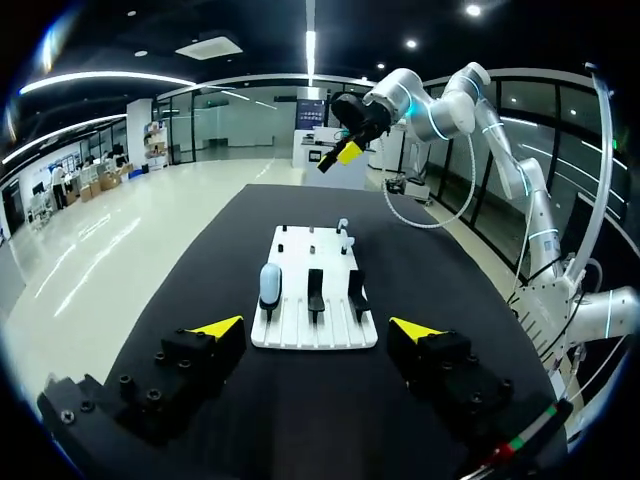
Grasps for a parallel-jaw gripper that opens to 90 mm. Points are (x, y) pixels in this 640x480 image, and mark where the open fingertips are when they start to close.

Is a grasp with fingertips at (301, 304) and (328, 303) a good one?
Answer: Yes

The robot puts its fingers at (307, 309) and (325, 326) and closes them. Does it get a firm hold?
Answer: No

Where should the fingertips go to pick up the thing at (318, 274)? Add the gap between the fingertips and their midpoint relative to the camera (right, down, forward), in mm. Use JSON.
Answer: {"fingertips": [[299, 302], [330, 303]], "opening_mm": 42, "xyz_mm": [-11, 82, 282]}

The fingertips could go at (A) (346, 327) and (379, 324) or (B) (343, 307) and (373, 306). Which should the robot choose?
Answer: B

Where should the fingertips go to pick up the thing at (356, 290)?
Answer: [[344, 281], [364, 326]]

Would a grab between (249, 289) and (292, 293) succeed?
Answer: Yes

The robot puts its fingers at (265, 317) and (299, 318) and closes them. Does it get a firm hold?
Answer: No

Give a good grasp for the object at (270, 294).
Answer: [[253, 291], [287, 292]]

